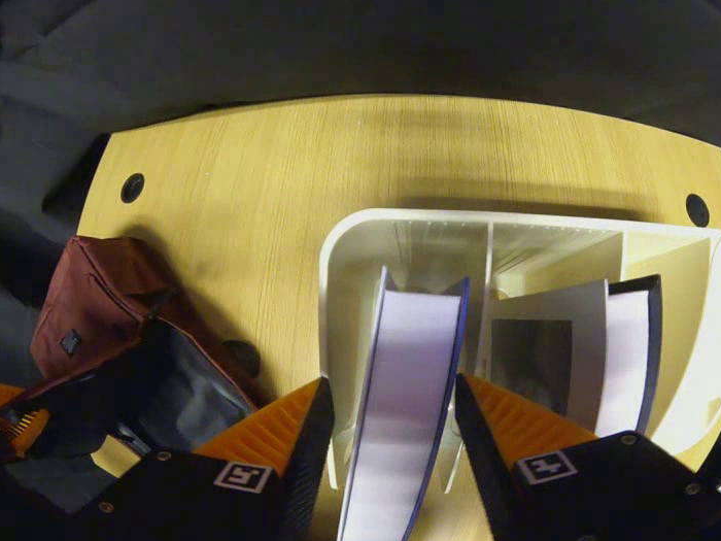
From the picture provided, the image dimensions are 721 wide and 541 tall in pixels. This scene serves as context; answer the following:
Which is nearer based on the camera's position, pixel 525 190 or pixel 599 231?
pixel 599 231

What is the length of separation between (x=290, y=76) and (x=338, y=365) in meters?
0.304

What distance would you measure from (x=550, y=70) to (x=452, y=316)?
0.281 m

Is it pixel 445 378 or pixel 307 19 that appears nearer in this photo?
pixel 445 378

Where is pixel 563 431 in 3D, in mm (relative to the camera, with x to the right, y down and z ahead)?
(66, 63, 83)

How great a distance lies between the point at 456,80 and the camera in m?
0.279

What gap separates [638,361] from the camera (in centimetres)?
9.3

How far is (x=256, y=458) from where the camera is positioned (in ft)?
0.279

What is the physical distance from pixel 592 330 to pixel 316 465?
0.121 m

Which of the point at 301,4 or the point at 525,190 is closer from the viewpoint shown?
the point at 301,4

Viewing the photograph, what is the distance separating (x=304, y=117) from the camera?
37.8 cm

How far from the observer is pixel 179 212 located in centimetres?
39.8

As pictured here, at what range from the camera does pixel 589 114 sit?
32.4 centimetres

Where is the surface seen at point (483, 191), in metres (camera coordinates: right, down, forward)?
(0.137, -0.099, 0.343)

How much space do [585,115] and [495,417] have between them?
1.467 ft

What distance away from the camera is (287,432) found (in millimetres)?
104

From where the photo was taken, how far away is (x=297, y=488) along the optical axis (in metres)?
0.079
